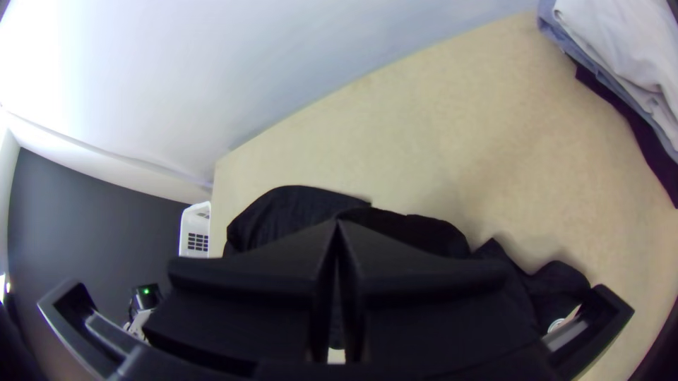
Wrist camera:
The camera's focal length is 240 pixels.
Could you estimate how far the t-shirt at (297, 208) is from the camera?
around 41.8 centimeters
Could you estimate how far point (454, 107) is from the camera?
around 29.1 centimeters
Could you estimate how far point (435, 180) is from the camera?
around 28.4 centimeters
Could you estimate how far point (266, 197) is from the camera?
around 48.5 centimeters
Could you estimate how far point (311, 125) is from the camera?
around 46.9 centimeters
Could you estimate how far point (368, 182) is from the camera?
around 34.9 centimeters
